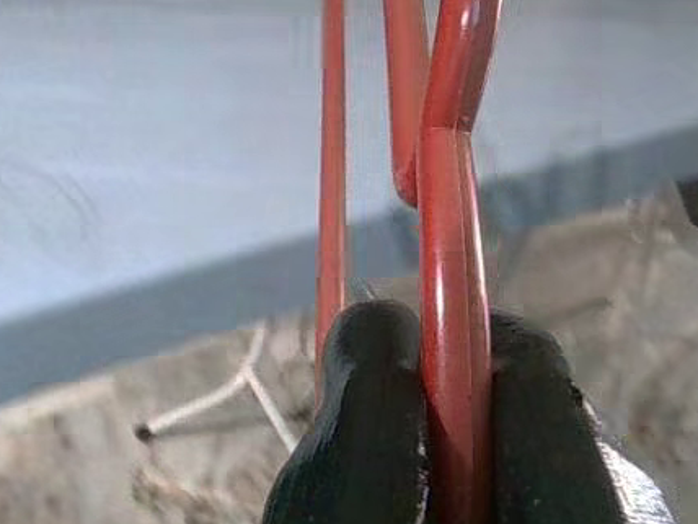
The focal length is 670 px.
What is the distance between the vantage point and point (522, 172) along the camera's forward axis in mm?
313

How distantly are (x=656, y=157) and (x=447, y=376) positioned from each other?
32.7cm

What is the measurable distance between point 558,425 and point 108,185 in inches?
12.07

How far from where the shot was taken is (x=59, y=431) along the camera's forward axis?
113.2cm

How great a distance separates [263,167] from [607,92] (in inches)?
8.80

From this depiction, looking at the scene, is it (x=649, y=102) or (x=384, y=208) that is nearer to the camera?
(x=384, y=208)

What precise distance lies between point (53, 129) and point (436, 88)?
374 millimetres

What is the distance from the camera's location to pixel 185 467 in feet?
3.46

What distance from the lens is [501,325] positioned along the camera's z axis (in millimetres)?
80

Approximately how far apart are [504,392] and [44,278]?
0.23 meters

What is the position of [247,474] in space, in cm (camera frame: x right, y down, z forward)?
(-15.9, 33.5, 104.0)

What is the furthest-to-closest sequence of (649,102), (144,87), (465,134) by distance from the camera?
(144,87) > (649,102) > (465,134)

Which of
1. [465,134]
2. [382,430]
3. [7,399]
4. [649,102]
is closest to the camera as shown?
[382,430]

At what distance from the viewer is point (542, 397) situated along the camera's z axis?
0.219ft

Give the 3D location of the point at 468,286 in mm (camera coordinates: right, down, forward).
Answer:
(14, 3, 73)

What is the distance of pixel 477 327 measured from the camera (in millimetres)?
72

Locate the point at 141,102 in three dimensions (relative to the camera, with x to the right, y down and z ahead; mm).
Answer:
(-131, -101, 440)

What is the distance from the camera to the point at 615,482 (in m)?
0.06

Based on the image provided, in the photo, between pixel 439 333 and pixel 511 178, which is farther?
pixel 511 178

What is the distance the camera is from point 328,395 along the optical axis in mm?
71

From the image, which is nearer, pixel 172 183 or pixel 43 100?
pixel 172 183

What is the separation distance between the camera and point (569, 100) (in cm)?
39.7

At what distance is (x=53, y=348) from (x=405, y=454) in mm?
219
